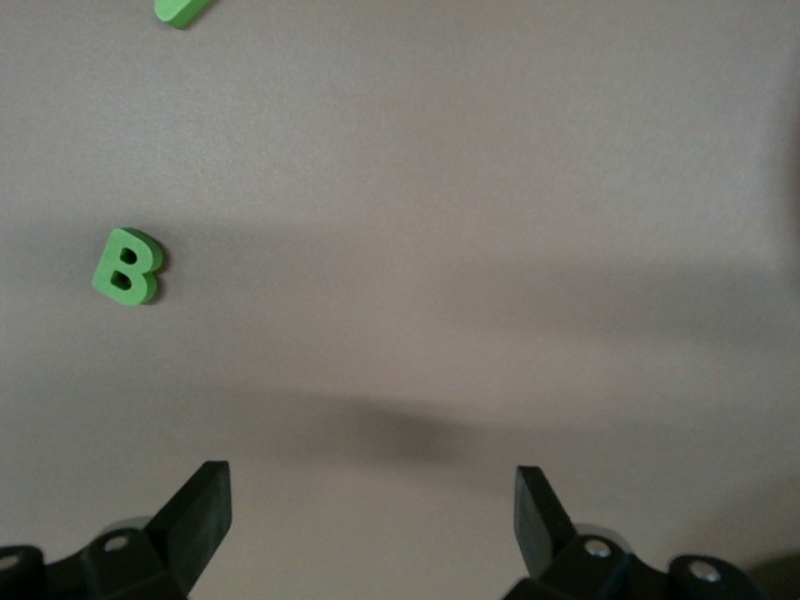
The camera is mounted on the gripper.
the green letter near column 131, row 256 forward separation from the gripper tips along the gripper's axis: 5.8 centimetres
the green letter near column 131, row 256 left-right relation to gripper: left
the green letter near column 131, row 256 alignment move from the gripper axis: left: 11.2 centimetres, up: 7.9 centimetres
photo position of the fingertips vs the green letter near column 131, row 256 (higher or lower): lower
